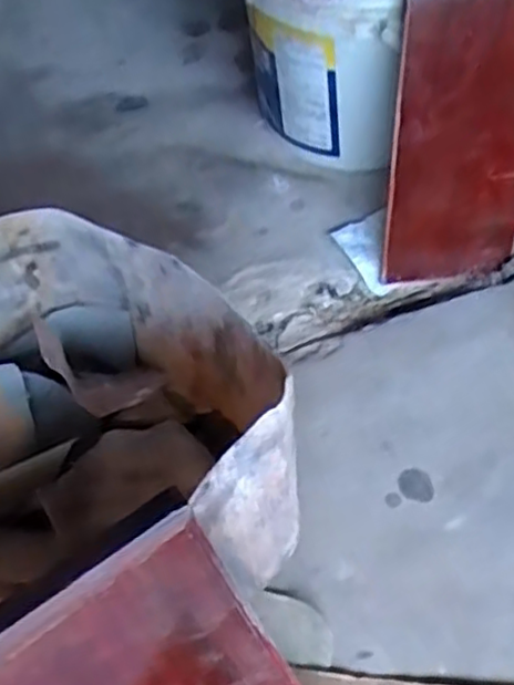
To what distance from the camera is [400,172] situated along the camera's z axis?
1.872 ft

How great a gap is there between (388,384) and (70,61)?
1.419ft

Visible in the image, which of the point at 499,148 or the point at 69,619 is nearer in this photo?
the point at 69,619

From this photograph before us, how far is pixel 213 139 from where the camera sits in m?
0.70

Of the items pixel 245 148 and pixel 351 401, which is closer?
pixel 351 401

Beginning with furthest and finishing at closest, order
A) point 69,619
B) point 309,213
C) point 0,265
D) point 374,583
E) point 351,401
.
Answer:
point 309,213 > point 351,401 > point 374,583 > point 0,265 > point 69,619

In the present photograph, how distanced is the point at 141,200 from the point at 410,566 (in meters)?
0.38

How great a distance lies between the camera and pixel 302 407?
56.2 centimetres

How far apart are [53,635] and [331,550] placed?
24.9cm

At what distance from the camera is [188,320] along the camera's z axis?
46.0 cm

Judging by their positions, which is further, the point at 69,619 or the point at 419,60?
the point at 419,60

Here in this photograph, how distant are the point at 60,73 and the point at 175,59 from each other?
0.11 meters

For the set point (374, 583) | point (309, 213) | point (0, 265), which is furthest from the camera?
point (309, 213)

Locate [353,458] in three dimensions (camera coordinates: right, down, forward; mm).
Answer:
(68, 82, 533)

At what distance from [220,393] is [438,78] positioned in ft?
0.85

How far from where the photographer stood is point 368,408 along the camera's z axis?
1.820 feet

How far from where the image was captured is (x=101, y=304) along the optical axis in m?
0.50

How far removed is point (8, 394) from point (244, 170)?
0.31 m

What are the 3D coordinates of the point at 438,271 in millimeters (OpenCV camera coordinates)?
(148, -58, 628)

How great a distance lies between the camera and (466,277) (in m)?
0.63

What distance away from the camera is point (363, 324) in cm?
62.3

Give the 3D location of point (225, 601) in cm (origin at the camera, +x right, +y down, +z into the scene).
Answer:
(-1.4, 11.4, 33.0)

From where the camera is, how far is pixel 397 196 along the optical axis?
1.907 ft
